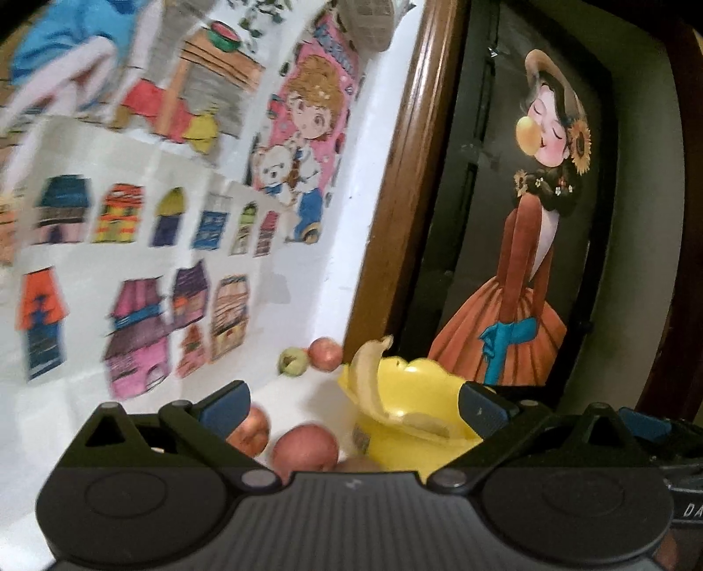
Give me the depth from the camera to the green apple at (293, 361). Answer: 21.7 inches.
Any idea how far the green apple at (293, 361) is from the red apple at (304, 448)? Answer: 10.6 inches.
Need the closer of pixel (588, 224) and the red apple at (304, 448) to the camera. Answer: The red apple at (304, 448).
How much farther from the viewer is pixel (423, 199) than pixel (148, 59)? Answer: 21.9 inches.
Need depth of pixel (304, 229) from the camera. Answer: 20.4 inches.
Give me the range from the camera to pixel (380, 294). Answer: 25.8 inches.
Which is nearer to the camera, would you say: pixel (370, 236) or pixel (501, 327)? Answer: Pixel (370, 236).
